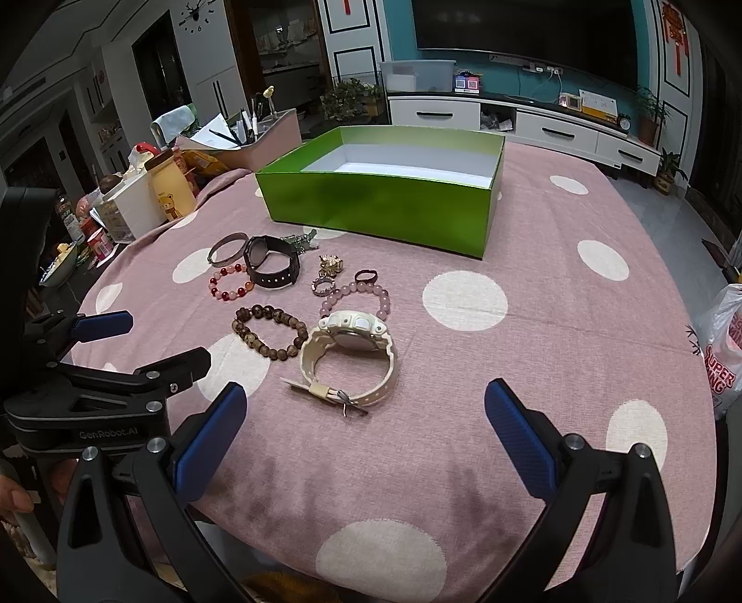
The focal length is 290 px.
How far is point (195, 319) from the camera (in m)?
0.257
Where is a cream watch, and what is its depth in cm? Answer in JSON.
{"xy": [351, 329], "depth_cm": 18.0}
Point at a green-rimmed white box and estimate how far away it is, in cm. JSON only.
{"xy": [403, 182], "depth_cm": 23.8}
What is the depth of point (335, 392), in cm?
16.8
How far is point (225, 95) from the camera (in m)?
2.049
